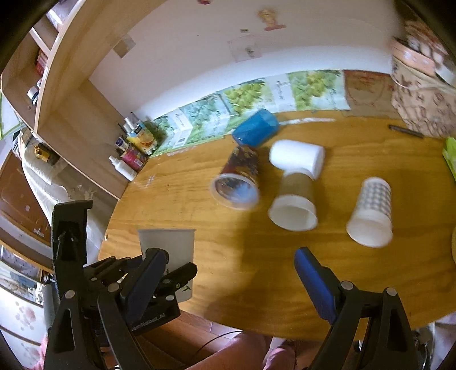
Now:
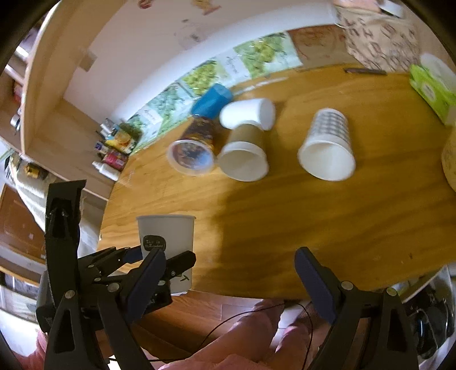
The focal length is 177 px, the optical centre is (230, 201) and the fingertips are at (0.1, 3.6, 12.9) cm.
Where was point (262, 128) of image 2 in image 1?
[313, 178]
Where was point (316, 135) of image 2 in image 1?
[369, 210]
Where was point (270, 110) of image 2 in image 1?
[321, 159]
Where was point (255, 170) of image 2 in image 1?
[302, 222]
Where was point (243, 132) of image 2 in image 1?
[300, 183]
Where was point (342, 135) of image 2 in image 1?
[388, 212]
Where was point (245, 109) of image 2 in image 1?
[300, 155]
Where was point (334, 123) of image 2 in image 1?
[384, 199]
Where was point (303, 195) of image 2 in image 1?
[340, 255]
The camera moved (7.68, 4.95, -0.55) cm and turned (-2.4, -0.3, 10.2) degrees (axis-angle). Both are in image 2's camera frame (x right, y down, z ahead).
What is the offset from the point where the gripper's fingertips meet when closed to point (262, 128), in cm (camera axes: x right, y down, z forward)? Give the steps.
Same point in image 1: (313, 178)
Lens distortion: too large to triangulate
Estimated depth ≈ 27.9 cm
Right of the camera ≈ 5.4 cm
Down from the camera ≈ -12.4 cm
From the fingertips = (right, down, depth) − fingertips = (5.4, -12.4, 27.9) − (0.1, 3.6, 12.9) = (5.3, -16.0, 15.0) cm
Is that point where the fingertips would close? no
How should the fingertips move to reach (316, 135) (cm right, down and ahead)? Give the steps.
Same point in image 1: (369, 210)
Lens distortion: too large to triangulate
Estimated depth ≈ 17.8 cm
Right of the camera ≈ 9.9 cm
Down from the camera ≈ -7.6 cm
From the fingertips = (right, down, depth) − fingertips = (9.9, -7.6, 17.8) − (0.1, 3.6, 12.9) = (9.8, -11.2, 4.9) cm
Is that point where the fingertips would close? no
